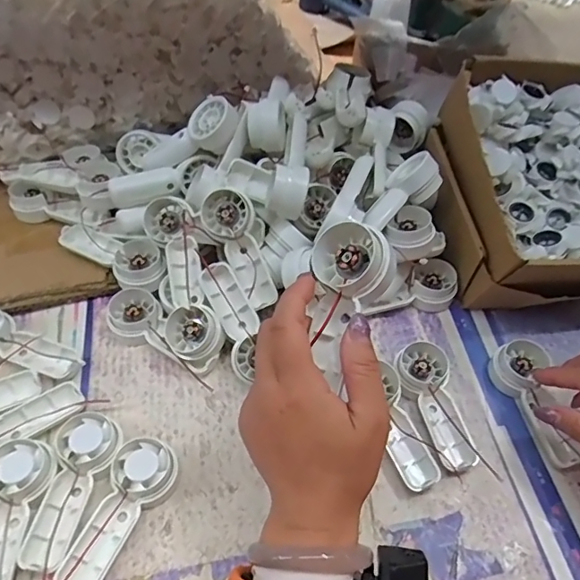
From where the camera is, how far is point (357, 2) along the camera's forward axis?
896 millimetres

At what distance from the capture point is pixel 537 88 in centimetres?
47.2

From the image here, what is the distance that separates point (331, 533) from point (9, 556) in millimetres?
229

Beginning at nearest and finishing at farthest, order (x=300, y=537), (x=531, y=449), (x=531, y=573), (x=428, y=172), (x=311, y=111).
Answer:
(x=300, y=537), (x=531, y=573), (x=531, y=449), (x=428, y=172), (x=311, y=111)

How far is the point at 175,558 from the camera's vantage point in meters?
0.340

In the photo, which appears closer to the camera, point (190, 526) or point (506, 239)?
point (190, 526)

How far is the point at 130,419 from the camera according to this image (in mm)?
407

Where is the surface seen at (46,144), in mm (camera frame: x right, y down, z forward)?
(-259, -154, 555)

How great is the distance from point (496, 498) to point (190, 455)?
0.792ft

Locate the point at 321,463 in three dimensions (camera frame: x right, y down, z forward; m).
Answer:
(0.017, 0.090, 0.253)

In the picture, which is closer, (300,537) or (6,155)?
(300,537)

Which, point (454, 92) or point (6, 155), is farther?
point (6, 155)

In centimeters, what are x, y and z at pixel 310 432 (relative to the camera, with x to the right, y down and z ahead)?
(1.1, 7.4, 25.3)

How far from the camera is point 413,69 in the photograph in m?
0.682

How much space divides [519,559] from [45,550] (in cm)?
33.3

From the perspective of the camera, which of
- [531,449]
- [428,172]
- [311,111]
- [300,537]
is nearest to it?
[300,537]

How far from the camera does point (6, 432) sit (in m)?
0.389

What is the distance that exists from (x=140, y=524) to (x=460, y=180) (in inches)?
15.57

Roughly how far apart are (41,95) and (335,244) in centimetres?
39.0

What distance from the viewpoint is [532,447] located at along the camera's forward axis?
39.2cm

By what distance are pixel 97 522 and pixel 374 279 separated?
257mm

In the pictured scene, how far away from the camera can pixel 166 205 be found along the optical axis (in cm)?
48.2

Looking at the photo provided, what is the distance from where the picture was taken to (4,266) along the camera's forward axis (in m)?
0.481
